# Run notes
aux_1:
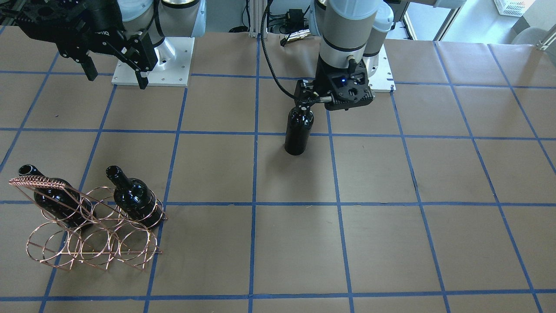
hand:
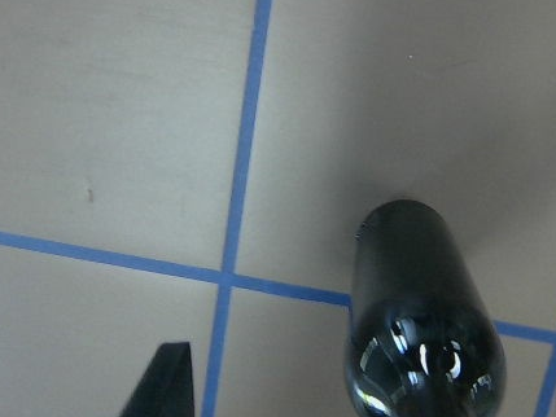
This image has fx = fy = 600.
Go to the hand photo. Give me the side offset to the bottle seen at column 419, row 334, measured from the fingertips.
Right 28 mm.

